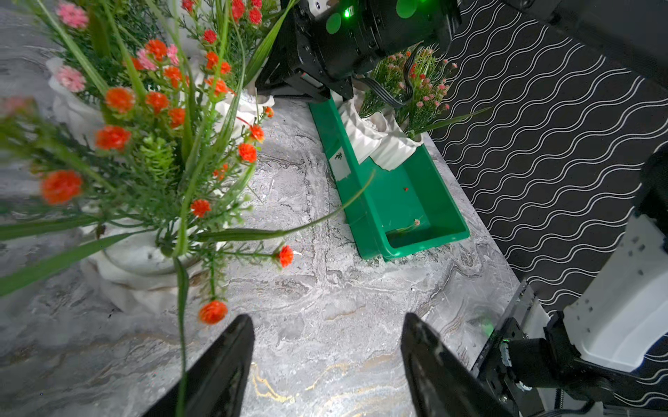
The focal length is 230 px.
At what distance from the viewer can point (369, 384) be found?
0.262 m

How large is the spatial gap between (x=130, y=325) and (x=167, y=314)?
0.024 metres

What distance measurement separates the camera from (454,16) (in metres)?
0.180

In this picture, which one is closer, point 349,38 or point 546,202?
point 349,38

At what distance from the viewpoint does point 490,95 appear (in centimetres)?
64.8

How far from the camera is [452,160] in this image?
740mm

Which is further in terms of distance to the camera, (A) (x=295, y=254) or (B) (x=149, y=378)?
(A) (x=295, y=254)

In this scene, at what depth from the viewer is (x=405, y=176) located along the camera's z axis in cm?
52.0

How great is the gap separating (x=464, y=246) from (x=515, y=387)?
240mm

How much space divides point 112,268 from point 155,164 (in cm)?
6.9

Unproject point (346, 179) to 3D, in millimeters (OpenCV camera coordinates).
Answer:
(25, -27, 357)

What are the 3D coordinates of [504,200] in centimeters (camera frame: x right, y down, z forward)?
(48.3, 0.8, 64.4)

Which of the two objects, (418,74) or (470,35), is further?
(470,35)

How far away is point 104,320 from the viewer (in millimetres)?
174

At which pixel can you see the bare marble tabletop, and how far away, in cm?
[343,288], 30.1 cm

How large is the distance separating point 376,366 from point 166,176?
0.945ft

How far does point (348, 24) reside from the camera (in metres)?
0.207

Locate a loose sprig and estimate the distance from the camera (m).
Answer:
(410, 226), 0.445 m

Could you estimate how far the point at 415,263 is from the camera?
0.405 metres
